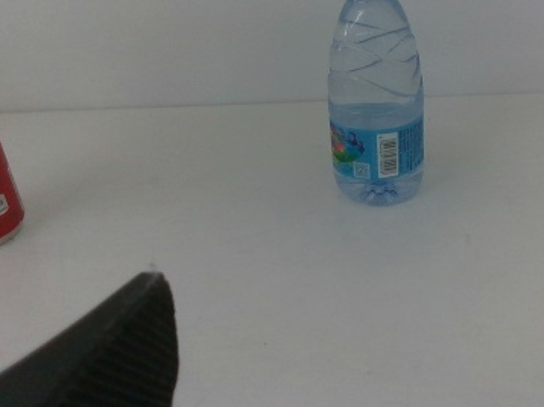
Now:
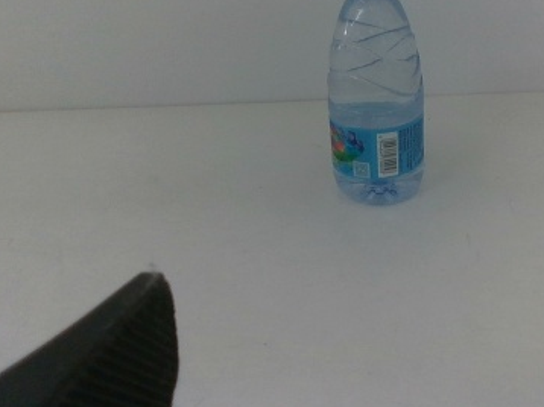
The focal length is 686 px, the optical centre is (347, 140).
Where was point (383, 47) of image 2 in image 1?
[383, 48]
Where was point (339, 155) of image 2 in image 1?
[339, 156]
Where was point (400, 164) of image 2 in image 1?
[400, 165]
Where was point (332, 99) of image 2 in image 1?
[332, 100]
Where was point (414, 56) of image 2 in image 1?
[414, 58]
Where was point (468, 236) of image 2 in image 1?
[468, 236]
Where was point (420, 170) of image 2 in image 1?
[419, 171]
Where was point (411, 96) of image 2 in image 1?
[411, 97]
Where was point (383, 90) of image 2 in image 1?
[383, 91]
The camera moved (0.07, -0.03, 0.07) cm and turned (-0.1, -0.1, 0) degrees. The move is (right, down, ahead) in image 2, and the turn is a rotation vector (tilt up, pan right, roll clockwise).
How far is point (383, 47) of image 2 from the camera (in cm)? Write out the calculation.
Same point in image 1: (383, 48)
Lens distortion: small
With the camera's turn undone = (383, 48) rotated by (0.1, 0.1, 0) degrees = (384, 47)
Shift in x = 384 - 383 = 1 px, too small to triangulate
Depth ~ 42.8 cm
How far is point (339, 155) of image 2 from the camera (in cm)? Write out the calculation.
Same point in image 1: (339, 156)
Lens distortion: small
With the camera's turn undone = (339, 156) rotated by (0.1, 0.1, 0) degrees = (340, 155)
Shift in x = 340 - 339 = 1 px, too small to triangulate
Depth ~ 46.7 cm
